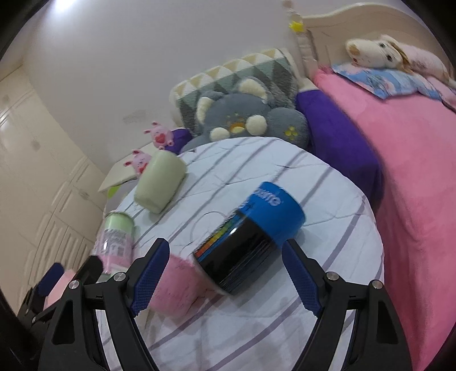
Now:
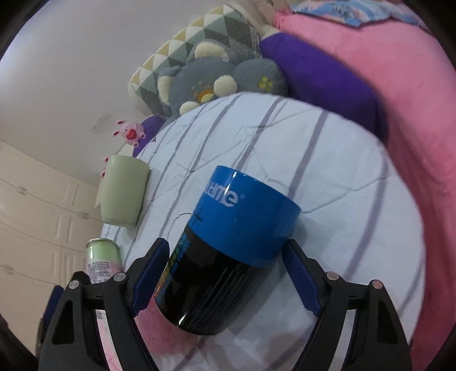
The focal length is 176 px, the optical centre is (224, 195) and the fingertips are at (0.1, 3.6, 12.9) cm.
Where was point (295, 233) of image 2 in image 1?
[296, 236]
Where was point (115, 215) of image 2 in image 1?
[152, 196]
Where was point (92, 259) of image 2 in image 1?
[111, 226]
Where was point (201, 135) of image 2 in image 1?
[239, 160]
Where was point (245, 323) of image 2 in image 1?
[247, 299]
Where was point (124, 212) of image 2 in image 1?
[158, 198]
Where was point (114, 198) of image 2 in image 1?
[154, 183]
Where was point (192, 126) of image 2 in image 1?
[233, 151]
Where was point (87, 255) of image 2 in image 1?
[105, 222]
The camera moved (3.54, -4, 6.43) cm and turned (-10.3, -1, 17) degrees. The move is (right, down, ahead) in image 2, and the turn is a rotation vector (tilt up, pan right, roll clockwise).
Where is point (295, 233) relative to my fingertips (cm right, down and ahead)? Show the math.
In image 1: (296, 236)
Lens distortion: small
Corrected for the turn = (296, 236) rotated by (10.3, 1, -17) degrees = (303, 181)
Parallax in y = 181 - 233 = -52 px
Pixels from centre = 181 - 195 = -14 px
Depth = (focal length × move down - pixels from centre × move ahead) / parallax = (176 × (-4) - (-14) × 6.43) / (-52) = (-704 - (-90.02)) / (-52) = -613.98 / (-52) = 11.8 cm
Right of the camera ≈ 5.1 cm
Down from the camera ≈ 2.7 cm
Offset = (right, down, depth) - fingertips = (5.1, 2.7, 11.8) - (0.1, 3.6, 12.9) = (5.0, -0.9, -1.1) cm
Between the fingers? maybe
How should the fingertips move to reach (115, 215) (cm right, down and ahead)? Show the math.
In image 1: (152, 196)
Lens distortion: too large to triangulate
Depth by eye ≈ 22.1 cm
Right of the camera ≈ -16.0 cm
Down from the camera ≈ 2.9 cm
Offset = (right, down, depth) - fingertips = (-16.0, 2.9, 22.1) - (0.1, 3.6, 12.9) = (-16.1, -0.7, 9.2) cm
Between the fingers? no
